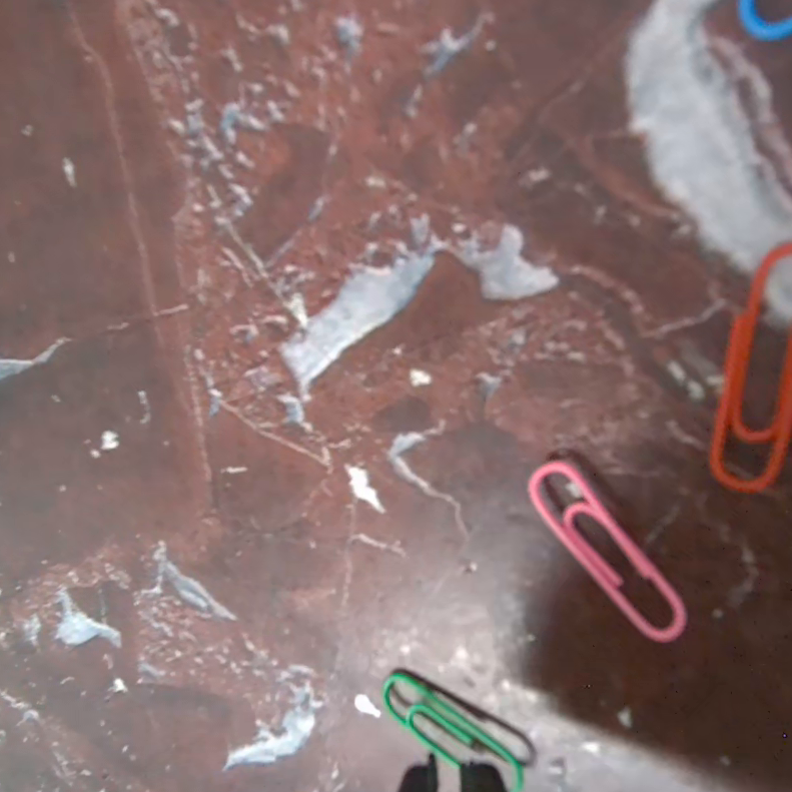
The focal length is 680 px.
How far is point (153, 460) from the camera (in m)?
0.140
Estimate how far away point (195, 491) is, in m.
0.135
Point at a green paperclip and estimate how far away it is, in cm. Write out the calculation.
Pixel: (453, 724)
Edges: (381, 689), (525, 768)
Span in the image = sqrt((525 - 381)^2 + (768 - 689)^2) = 164 px
Real span: about 2.8 cm
Depth = focal length * real span / span in the image = 680 * 2.8 / 164 = 11.6 cm
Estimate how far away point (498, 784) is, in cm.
8.8
